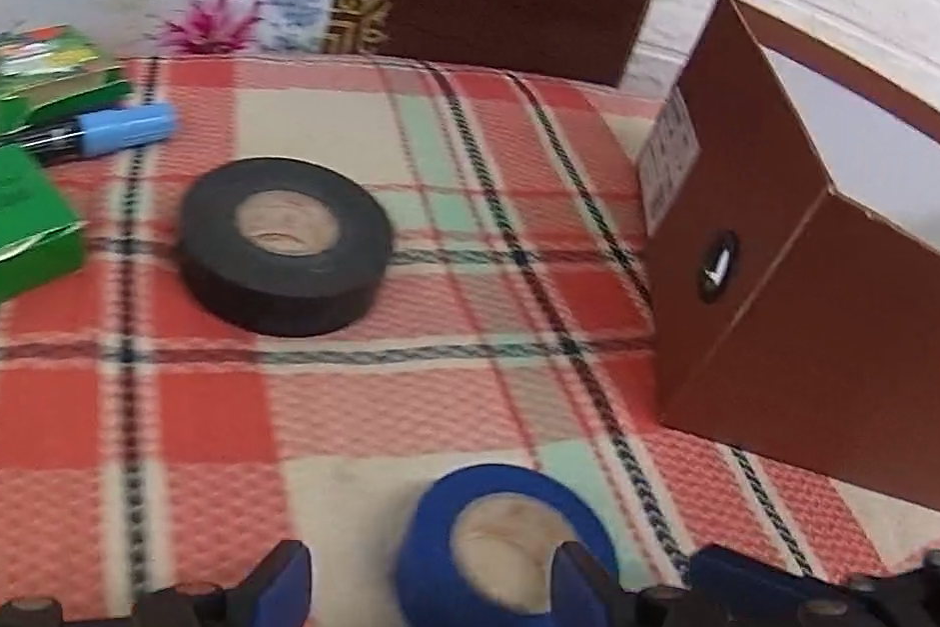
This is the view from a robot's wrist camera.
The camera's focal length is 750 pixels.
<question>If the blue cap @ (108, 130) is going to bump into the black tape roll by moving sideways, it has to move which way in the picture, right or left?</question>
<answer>Right.</answer>
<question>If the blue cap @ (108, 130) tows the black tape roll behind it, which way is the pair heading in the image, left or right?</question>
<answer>Left.</answer>
